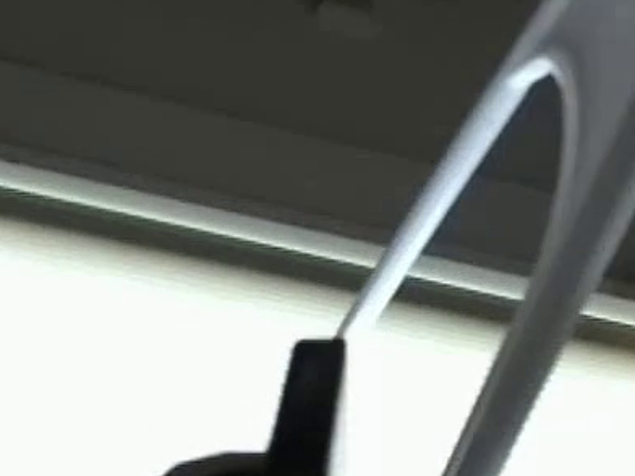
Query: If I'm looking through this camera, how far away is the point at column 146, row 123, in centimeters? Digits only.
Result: 134.6
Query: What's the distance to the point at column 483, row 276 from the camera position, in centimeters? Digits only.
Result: 131.7
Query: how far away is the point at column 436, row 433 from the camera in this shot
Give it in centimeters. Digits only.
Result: 122.8
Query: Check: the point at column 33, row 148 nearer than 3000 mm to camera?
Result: yes
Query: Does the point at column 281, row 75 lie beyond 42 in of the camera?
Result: yes
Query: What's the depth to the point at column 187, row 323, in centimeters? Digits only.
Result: 123.3
